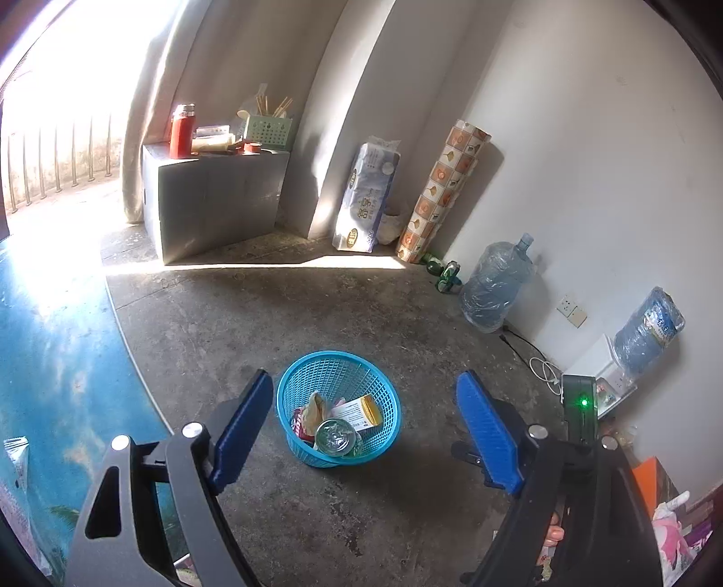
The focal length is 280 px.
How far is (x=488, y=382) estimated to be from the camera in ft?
3.290

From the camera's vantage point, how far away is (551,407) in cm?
101.9

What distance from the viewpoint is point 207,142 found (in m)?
0.734

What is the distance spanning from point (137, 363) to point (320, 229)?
0.991 metres

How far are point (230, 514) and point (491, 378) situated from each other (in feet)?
3.368

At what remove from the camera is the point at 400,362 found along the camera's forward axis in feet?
3.055

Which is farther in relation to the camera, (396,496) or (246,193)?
(246,193)

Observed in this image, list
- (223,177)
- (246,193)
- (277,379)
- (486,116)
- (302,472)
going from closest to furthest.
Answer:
(302,472)
(277,379)
(223,177)
(246,193)
(486,116)

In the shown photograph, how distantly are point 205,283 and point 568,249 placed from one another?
158.9cm

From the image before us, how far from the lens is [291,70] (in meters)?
0.853

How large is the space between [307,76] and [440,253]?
117.6 cm

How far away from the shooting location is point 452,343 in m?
1.097

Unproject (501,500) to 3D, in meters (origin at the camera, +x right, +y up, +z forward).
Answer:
(0.435, -0.612, 0.629)

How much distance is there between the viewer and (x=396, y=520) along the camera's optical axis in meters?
0.533

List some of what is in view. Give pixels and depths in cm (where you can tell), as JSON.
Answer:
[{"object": "basket", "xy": [339, 406]}, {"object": "bottle", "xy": [336, 437], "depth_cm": 43.7}]

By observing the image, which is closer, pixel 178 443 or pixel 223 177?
pixel 178 443

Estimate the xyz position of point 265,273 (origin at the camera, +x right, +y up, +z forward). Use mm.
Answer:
(-368, 120, 1017)

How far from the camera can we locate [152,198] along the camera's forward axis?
719 millimetres
